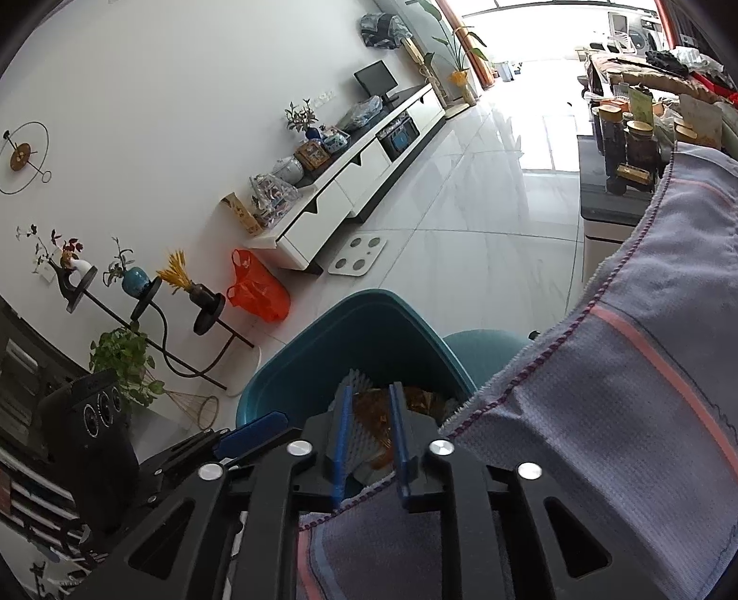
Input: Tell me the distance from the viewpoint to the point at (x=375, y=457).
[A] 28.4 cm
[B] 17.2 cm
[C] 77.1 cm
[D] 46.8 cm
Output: [A]
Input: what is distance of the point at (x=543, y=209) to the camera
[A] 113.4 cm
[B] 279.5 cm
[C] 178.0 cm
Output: [A]
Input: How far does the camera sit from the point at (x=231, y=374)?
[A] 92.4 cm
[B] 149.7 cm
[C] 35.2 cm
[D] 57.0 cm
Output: [B]
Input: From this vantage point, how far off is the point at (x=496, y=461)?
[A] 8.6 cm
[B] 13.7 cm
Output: [A]
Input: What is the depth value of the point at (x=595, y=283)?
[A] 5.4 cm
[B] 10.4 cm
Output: [B]
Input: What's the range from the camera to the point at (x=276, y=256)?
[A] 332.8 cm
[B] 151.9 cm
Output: [B]
